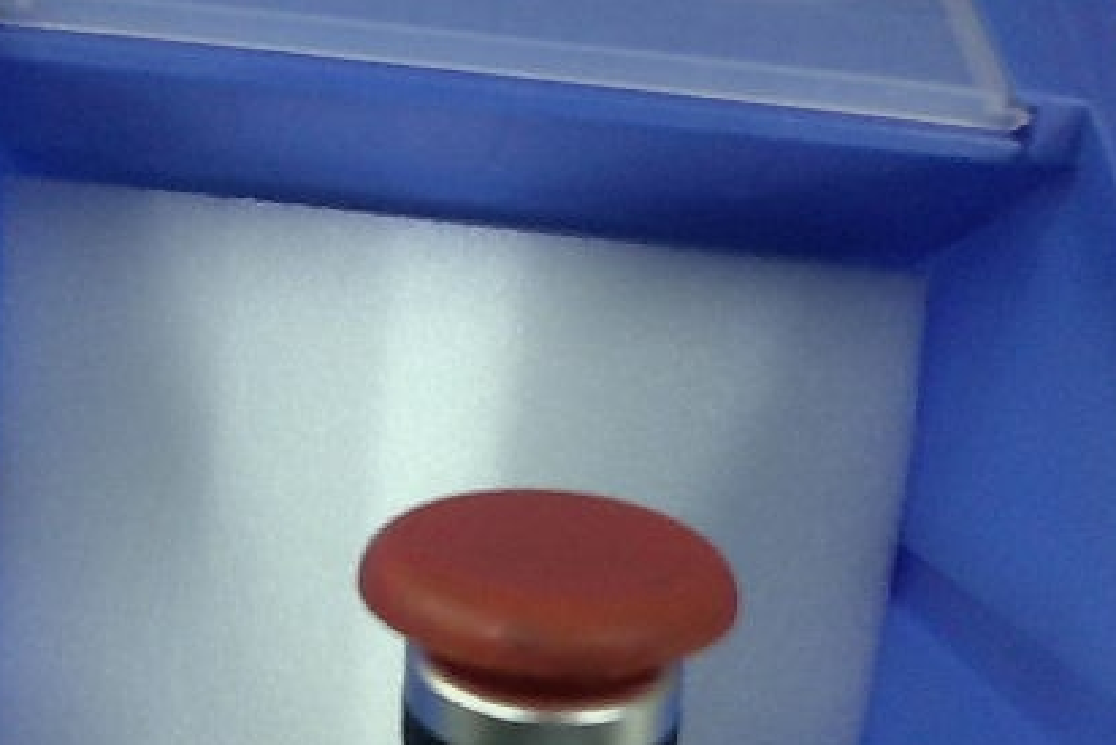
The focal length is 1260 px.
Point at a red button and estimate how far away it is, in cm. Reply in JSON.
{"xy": [545, 594], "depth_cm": 13.1}
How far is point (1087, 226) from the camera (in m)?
0.190
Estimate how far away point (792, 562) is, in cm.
24.4
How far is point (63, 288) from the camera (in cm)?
23.3
